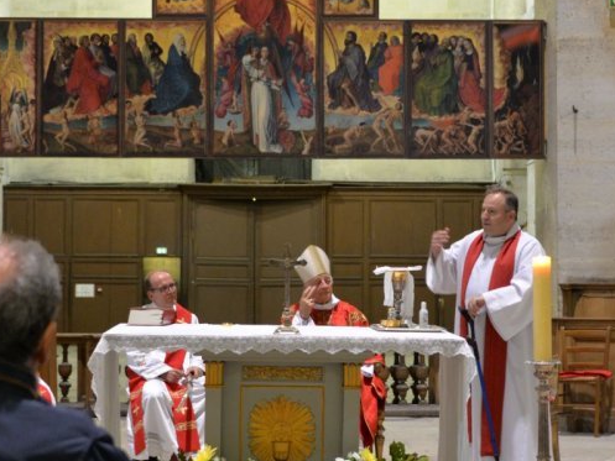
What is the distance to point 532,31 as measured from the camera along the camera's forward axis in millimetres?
14181

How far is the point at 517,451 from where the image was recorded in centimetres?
926

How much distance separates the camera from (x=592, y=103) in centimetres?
1380

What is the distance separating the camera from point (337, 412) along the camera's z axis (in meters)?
7.30

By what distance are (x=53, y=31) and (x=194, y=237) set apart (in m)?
4.32

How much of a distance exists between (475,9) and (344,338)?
40.7 feet

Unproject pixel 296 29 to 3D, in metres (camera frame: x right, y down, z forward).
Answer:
(-0.11, -1.91, 14.25)

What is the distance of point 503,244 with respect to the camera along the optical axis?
9.37 meters

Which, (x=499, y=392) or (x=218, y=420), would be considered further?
(x=499, y=392)

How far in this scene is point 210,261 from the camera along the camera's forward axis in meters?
17.8

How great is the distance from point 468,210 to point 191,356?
310 inches

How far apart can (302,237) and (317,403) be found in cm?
1068

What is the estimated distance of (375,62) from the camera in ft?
46.9

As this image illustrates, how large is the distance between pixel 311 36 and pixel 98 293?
16.1 ft

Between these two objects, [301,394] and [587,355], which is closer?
[301,394]

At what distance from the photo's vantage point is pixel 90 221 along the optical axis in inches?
699

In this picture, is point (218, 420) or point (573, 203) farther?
point (573, 203)

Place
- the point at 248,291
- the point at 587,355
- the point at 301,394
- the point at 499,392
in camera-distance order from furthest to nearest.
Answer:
the point at 248,291
the point at 587,355
the point at 499,392
the point at 301,394

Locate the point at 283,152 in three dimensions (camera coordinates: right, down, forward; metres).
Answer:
(-0.22, -0.74, 14.25)

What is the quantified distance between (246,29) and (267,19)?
0.72 feet

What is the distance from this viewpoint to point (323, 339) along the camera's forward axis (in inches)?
275

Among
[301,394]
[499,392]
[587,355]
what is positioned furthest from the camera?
[587,355]

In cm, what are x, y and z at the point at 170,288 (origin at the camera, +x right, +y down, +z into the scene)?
(-95, 40, 1040)
